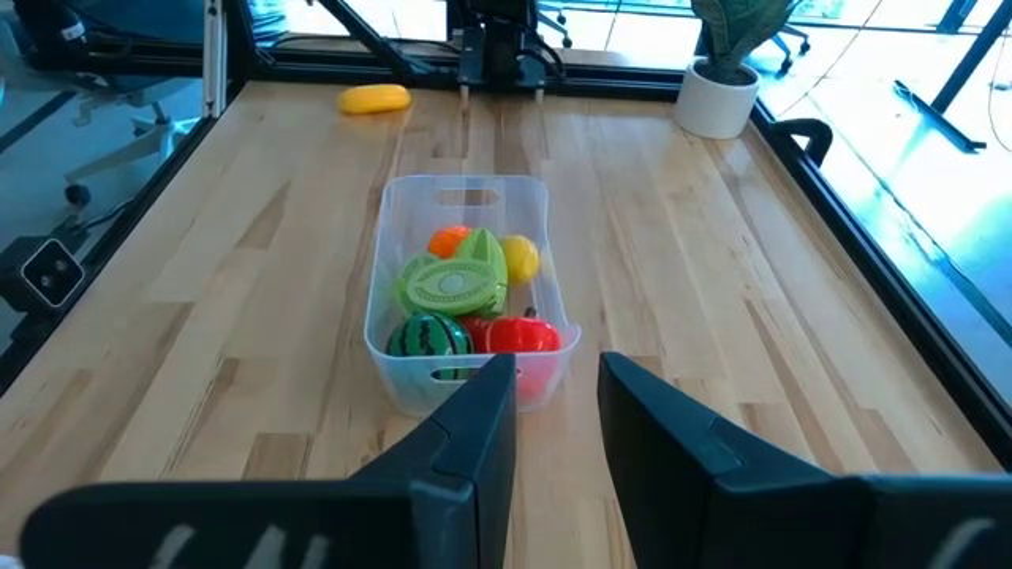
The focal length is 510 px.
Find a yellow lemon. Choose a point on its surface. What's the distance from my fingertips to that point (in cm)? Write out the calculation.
Where the fingertips would meet: pixel (561, 374), depth ≈ 10.9 cm
Yellow lemon: pixel (517, 247), depth ≈ 40.5 cm
Forward = object depth - fingertip depth = 40.5 - 10.9 = 29.6 cm
Right of the fingertips ≈ -0.6 cm
Down from the fingertips ≈ -5.0 cm
Distance = √(forward² + right² + down²) = √(29.6² + (-0.6)² + (-5.0)²) = 30.0 cm
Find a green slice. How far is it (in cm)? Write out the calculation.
Position in the image: (451, 286)
Edges: (407, 287), (495, 287)
Apparent size = 495 - 407 = 88 px
Actual size ≈ 6.6 cm
Depth = focal length · actual size / apparent size = 510 · 6.6 / 88 = 38.2 cm
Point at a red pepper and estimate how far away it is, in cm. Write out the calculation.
Position in the image: (517, 334)
Edges: (487, 330), (555, 330)
Apparent size = 555 - 487 = 68 px
Actual size ≈ 4.8 cm
Depth = focal length · actual size / apparent size = 510 · 4.8 / 68 = 36.0 cm
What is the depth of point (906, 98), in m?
2.722
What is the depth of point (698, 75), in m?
0.670
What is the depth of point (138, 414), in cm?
34.5
